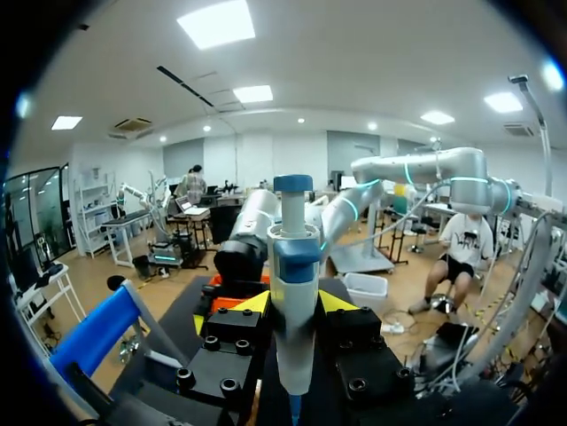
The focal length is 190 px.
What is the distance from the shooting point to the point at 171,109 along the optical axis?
8.078 feet

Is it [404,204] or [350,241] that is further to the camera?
[350,241]

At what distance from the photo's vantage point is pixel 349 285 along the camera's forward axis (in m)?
1.779

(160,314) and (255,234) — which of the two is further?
(160,314)

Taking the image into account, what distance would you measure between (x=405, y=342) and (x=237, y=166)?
17.805 ft

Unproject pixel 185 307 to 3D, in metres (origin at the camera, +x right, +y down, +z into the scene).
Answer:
(-0.396, 0.319, 0.566)

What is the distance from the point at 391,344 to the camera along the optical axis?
1.089 meters

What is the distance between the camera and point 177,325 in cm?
47.1

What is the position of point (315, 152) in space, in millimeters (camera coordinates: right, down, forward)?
(683, -2005, 5152)

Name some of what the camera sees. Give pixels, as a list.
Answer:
- pipette (292, 294)

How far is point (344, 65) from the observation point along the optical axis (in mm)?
1658

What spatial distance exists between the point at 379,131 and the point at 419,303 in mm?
4817

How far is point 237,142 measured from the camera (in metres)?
4.978

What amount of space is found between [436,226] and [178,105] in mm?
5691

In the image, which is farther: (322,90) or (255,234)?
(322,90)

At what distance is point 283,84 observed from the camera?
232.5 centimetres

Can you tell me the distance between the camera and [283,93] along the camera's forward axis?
8.800 ft

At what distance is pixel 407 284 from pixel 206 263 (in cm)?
275.0
